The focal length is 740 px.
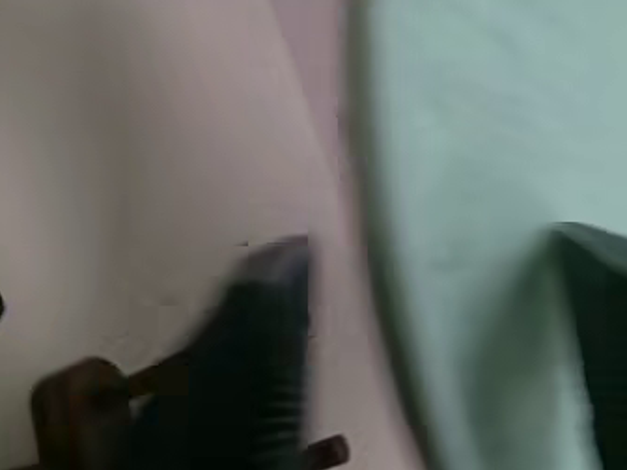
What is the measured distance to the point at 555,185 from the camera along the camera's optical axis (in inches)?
3.98

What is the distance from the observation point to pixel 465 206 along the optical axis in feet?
0.303

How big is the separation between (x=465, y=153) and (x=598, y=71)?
0.030 metres

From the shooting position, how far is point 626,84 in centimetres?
11.0

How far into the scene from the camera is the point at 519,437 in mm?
89

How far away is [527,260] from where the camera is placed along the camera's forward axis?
0.315ft

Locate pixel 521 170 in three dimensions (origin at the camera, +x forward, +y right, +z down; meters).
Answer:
(0.099, 0.028, -0.009)

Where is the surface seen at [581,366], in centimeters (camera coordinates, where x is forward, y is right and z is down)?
(8.4, 3.1, 1.5)

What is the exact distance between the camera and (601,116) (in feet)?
0.352

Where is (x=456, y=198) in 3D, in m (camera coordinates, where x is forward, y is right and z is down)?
(0.092, 0.018, -0.005)

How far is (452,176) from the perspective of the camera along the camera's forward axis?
0.302 feet

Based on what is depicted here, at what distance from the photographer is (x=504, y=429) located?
0.289 ft

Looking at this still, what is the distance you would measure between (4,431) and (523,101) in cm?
19.3

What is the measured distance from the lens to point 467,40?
0.314 ft

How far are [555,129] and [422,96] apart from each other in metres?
0.024
